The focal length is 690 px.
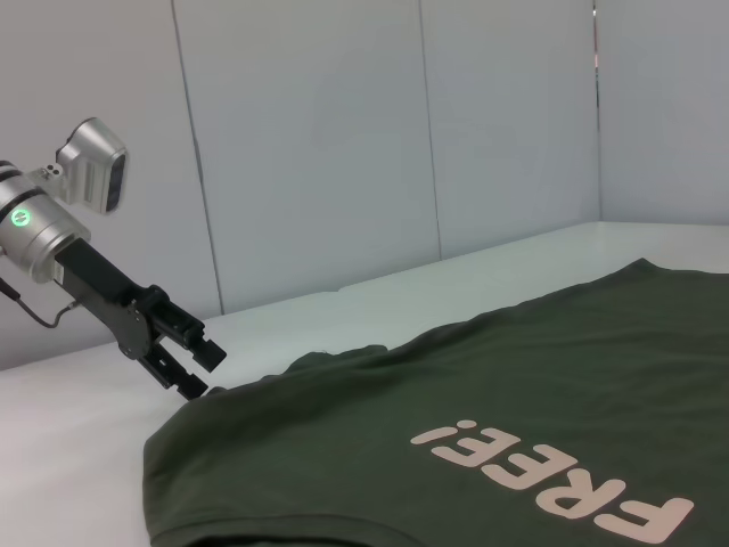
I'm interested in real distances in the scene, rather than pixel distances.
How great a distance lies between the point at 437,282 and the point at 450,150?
26.8 centimetres

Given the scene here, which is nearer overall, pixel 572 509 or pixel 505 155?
pixel 572 509

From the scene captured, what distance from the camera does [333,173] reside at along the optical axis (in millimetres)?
1005

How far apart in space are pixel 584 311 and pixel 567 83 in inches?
25.82

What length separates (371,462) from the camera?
0.44 meters

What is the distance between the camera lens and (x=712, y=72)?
108.7cm

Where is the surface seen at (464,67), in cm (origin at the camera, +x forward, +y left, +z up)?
(111.8, -14.9, 33.6)

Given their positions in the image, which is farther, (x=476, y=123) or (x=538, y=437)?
(x=476, y=123)

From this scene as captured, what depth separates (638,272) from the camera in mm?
840

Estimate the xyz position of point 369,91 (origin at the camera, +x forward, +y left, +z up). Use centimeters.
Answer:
(102.5, 0.3, 27.3)

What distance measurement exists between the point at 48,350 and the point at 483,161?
2.365 feet

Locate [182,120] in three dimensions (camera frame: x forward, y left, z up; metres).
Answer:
(0.879, 0.239, 0.197)

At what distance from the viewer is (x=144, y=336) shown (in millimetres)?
542

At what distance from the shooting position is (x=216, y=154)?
90.7 centimetres

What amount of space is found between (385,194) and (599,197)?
0.49 meters

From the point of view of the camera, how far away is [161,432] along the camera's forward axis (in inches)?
19.28

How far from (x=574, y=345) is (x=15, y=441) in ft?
1.57

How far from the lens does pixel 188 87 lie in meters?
0.88

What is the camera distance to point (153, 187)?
867 mm

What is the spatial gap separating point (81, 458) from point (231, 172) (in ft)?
1.61

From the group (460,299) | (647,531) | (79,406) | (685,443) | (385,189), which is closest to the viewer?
(647,531)

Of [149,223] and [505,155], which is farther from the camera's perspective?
[505,155]

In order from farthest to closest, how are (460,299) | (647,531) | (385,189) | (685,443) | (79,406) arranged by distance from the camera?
1. (385,189)
2. (460,299)
3. (79,406)
4. (685,443)
5. (647,531)
